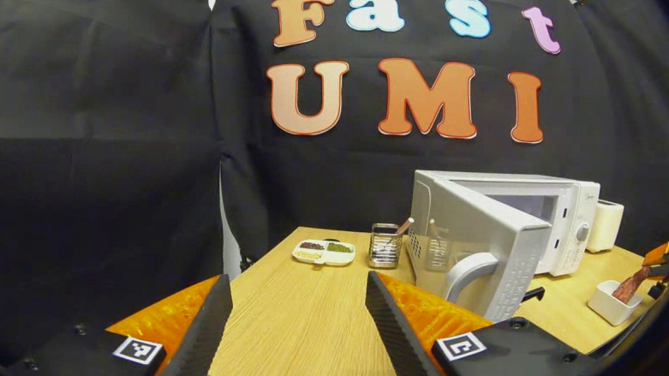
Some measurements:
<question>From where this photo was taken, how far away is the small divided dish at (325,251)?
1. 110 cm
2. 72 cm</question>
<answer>2</answer>
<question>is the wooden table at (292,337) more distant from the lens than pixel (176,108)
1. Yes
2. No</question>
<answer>2</answer>
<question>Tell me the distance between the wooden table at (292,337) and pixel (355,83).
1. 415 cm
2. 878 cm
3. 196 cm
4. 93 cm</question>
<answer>4</answer>
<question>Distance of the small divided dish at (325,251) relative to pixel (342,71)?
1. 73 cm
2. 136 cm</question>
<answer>1</answer>
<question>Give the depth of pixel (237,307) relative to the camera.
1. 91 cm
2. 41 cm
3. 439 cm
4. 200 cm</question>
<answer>2</answer>
